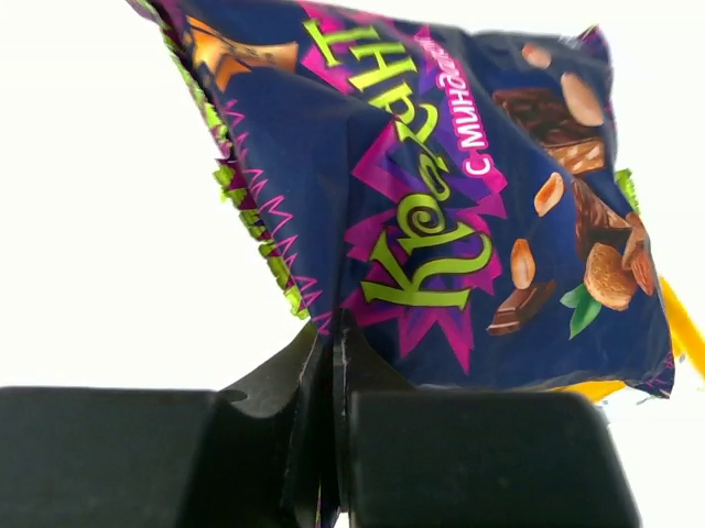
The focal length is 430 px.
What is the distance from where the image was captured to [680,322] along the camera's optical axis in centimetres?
22.9

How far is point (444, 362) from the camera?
5.51 inches

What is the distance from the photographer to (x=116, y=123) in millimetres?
286

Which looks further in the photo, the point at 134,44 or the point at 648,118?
the point at 134,44

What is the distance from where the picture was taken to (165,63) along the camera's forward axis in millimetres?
277

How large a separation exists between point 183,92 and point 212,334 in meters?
0.158

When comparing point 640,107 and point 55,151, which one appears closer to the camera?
point 640,107

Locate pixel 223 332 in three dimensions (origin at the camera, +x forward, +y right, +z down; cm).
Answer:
(27.8, -8.4, 4.0)

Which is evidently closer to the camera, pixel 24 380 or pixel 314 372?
pixel 314 372

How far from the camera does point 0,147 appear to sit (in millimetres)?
303

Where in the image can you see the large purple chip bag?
(441, 165)

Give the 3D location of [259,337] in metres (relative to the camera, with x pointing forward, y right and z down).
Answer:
(0.273, -0.059, 0.042)

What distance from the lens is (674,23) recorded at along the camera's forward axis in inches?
8.79

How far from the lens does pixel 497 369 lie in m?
0.147

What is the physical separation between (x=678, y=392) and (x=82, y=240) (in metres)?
0.378

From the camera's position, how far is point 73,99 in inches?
11.46

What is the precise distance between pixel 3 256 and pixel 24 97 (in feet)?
0.373
